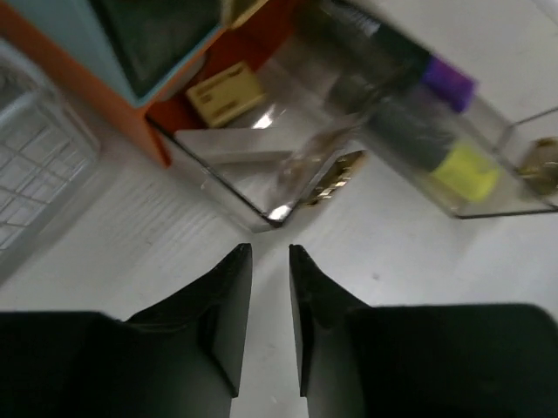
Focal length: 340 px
How far back is the surface at (87, 138) relative to the surface at (22, 401), as seen by the camera? Answer: 0.115 metres
Farther one, the surface at (215, 399) or the surface at (13, 267)? Answer: The surface at (13, 267)
Please report the distance between the lens and the surface at (168, 50). Answer: 0.086 metres
Which is nearer to the camera, would you say: the surface at (37, 71) or the surface at (445, 267)? Answer: The surface at (37, 71)
